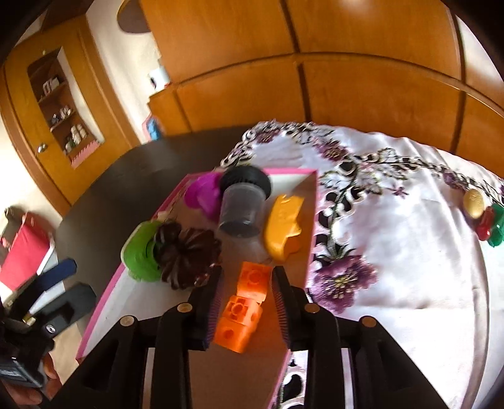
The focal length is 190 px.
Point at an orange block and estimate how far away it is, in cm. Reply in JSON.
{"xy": [254, 276], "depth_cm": 13.0}
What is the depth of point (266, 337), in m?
0.128
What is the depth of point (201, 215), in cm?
24.2
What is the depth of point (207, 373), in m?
0.115
